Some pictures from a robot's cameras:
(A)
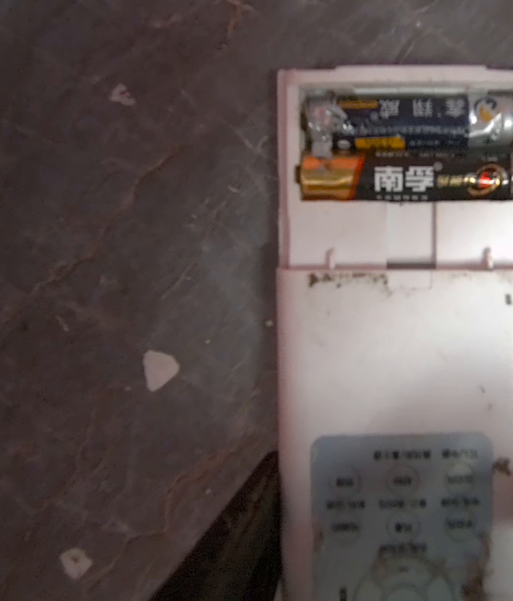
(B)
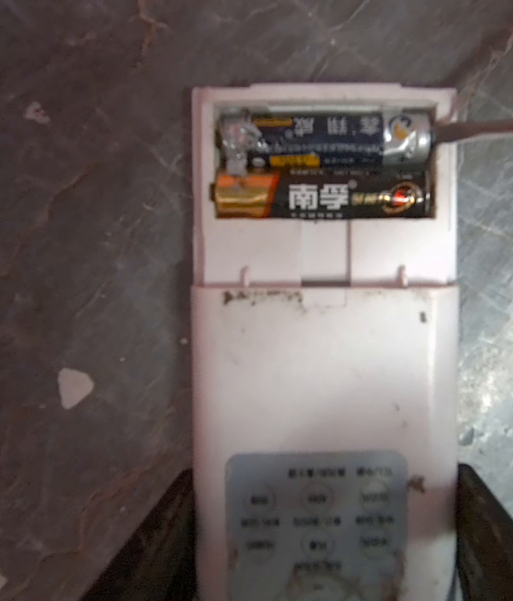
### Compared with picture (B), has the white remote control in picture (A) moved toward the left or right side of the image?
right

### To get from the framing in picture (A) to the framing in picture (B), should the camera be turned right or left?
right

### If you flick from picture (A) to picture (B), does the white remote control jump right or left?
left

